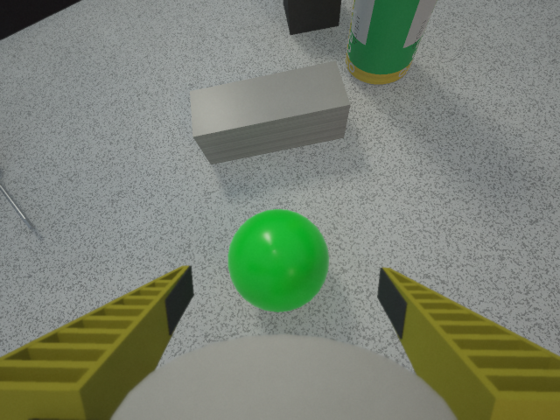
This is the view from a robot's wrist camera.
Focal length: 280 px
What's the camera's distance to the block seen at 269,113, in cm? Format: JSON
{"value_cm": 18}
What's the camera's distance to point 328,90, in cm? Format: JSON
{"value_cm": 19}
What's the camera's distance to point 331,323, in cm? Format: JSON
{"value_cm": 17}
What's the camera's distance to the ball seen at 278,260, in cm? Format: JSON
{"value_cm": 13}
